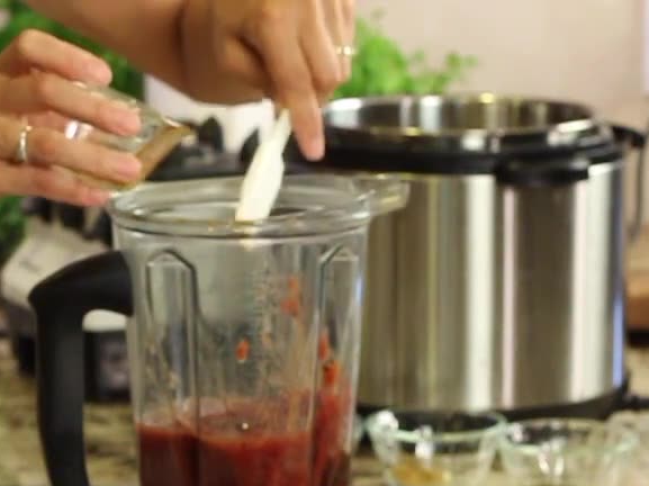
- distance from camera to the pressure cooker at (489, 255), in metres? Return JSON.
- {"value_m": 2.442}
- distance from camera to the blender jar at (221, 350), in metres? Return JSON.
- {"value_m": 2.027}
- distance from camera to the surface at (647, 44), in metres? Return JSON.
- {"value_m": 3.260}
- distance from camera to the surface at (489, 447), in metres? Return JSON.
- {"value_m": 2.371}
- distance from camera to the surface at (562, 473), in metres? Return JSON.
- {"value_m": 2.331}
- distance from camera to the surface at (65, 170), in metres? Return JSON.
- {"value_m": 1.859}
